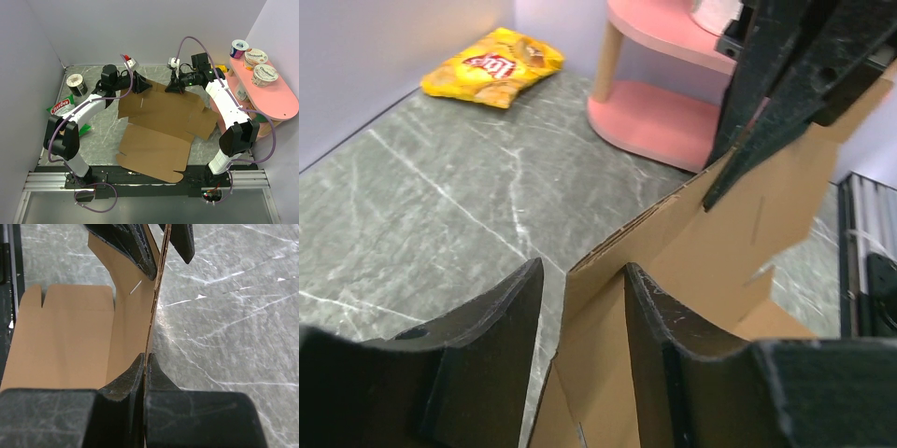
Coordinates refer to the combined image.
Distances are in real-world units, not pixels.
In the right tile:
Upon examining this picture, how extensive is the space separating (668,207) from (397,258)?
1.208ft

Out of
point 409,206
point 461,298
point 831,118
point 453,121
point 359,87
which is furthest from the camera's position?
point 453,121

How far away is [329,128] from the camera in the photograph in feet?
1.57

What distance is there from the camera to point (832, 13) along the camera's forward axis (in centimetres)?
13.2

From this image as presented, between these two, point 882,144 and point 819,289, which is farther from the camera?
point 882,144

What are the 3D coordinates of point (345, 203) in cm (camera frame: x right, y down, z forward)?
(-30.6, -2.7, 44.3)

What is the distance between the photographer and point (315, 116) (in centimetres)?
45.6

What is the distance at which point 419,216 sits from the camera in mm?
453

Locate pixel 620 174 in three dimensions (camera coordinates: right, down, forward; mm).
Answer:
(37, -79, 563)

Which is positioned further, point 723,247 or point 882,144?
point 882,144

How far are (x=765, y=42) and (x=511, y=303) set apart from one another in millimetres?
143

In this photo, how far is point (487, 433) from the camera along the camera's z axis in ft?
0.26

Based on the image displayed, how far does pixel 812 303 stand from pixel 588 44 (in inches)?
22.63

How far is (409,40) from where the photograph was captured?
539mm

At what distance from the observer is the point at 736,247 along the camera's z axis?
10.50 inches

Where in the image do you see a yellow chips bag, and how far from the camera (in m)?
(492,66), 0.588 m

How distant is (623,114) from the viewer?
60.6 cm

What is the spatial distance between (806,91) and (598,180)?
40.6 centimetres
